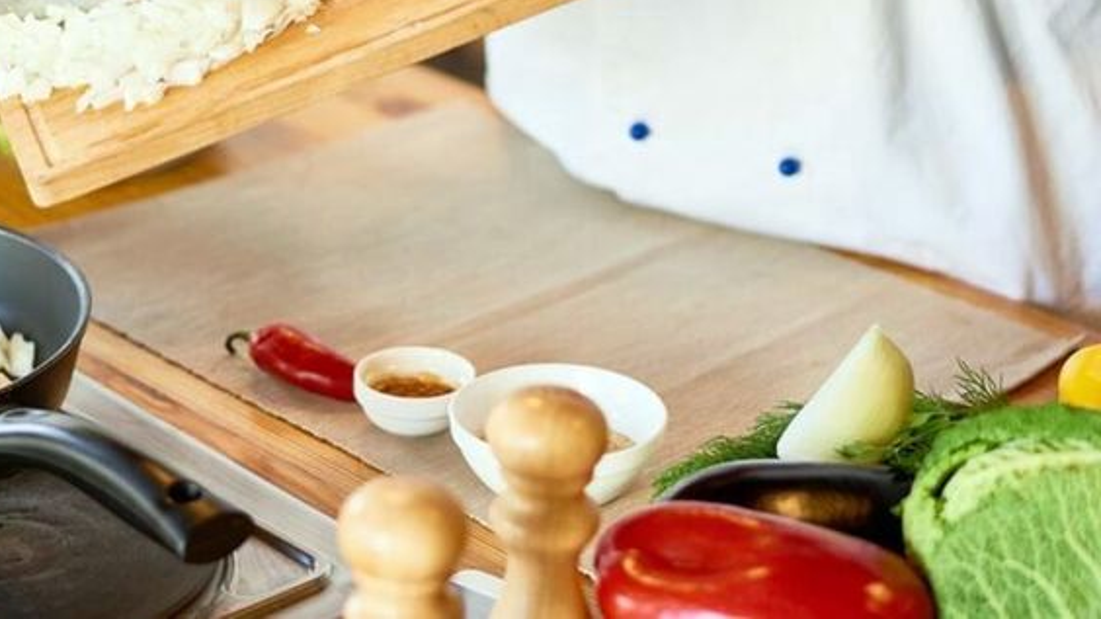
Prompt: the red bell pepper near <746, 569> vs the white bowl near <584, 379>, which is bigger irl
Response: the red bell pepper

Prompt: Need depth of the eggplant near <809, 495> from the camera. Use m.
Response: 1.45 m

